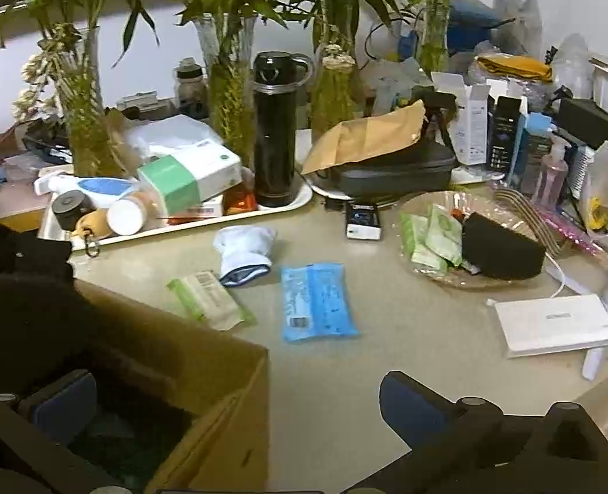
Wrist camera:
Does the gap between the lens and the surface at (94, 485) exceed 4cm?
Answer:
Yes.
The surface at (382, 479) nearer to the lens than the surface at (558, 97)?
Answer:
Yes.
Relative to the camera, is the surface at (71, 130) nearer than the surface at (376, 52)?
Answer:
Yes.
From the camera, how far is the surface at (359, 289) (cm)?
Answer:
Roughly 52.2cm.
